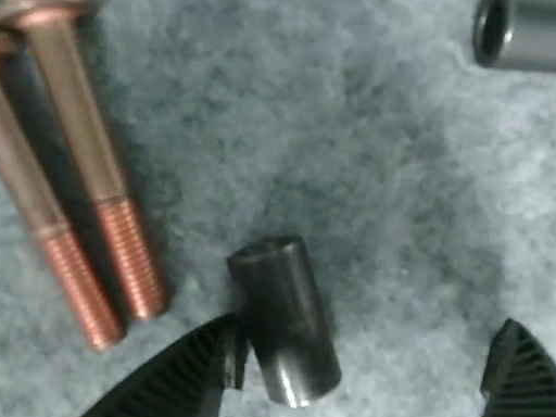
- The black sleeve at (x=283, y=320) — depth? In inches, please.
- The range from the camera to the black sleeve at (x=283, y=320) is 4.2in.
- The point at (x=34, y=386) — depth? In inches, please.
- The range from the camera to the point at (x=34, y=386) is 4.6in.
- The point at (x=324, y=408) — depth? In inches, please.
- The range from the camera to the point at (x=324, y=408) is 4.8in.
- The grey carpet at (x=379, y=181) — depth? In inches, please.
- The range from the camera to the grey carpet at (x=379, y=181) is 4.5in.
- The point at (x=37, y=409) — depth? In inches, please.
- The range from the camera to the point at (x=37, y=409) is 4.6in.
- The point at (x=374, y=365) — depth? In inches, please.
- The range from the camera to the point at (x=374, y=365) is 4.8in.
